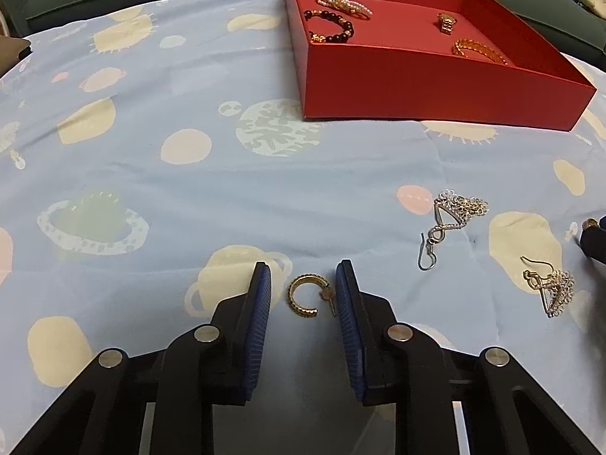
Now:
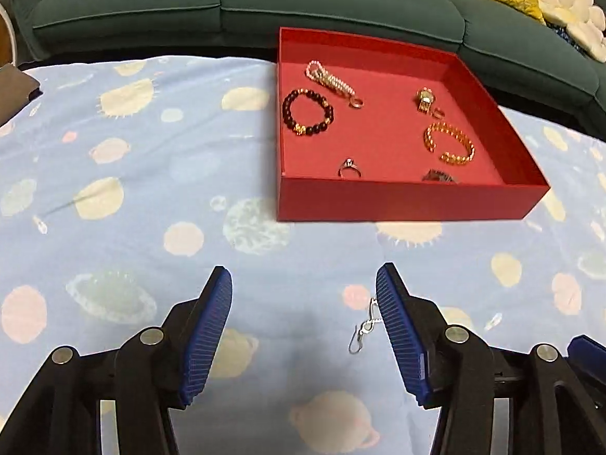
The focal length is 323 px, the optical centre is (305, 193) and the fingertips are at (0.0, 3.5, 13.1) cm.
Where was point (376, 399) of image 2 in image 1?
[467, 325]
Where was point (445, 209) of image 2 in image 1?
[494, 110]
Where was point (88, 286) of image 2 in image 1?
[63, 216]
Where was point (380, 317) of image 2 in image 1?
[452, 221]
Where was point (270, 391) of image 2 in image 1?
[315, 331]
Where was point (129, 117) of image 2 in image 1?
[125, 50]
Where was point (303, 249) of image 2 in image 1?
[338, 146]
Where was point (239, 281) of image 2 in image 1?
[259, 187]
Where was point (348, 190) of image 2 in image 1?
[389, 70]
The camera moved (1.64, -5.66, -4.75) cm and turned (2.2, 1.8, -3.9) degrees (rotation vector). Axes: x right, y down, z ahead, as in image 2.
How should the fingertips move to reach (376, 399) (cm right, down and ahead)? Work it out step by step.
In image 1: (467, 325)
Lens distortion: noticeable, but triangulation still works here
Corrected for the turn = (467, 325) rotated by (-2.2, -1.8, 3.9) degrees = (447, 348)
Parallax in x = 447 - 376 = 71 px
Pixels from centre = 447 - 305 = 142 px
Depth = (focal length * move right - pixels from centre * move ahead) / parallax = (323 * 1.64 - 142 * (-4.75)) / 71 = (529.72 - (-674.5)) / 71 = 1204.22 / 71 = 17.0 cm
Right of the camera ~ 4.5 cm
Down from the camera ~ 13.0 cm
Offset = (right, down, depth) - fingertips = (4.5, 13.0, 17.0) - (0.0, 3.5, 13.1) = (4.5, 9.5, 3.9) cm
Between the fingers? no
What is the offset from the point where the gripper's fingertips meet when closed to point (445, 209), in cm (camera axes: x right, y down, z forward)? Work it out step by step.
In image 1: (494, 110)
Lens distortion: too large to triangulate
Estimated depth ~ 23.8 cm
Right of the camera ~ 11.0 cm
Down from the camera ~ 1.3 cm
Offset = (right, down, depth) - fingertips = (11.0, 1.3, 23.8) - (0.0, 3.5, 13.1) = (11.0, -2.2, 10.7) cm
Between the fingers? no
